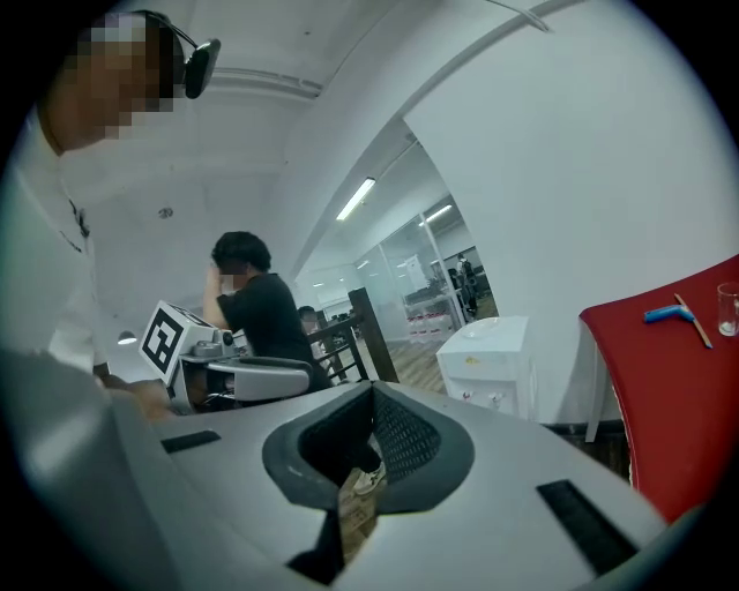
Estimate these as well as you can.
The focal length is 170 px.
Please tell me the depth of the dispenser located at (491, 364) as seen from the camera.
0.46 m from the camera.

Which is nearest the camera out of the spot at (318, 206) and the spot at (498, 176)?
The spot at (498, 176) is nearer the lens.

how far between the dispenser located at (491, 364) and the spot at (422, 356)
My estimate is 2.34 m.

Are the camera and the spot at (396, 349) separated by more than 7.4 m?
no

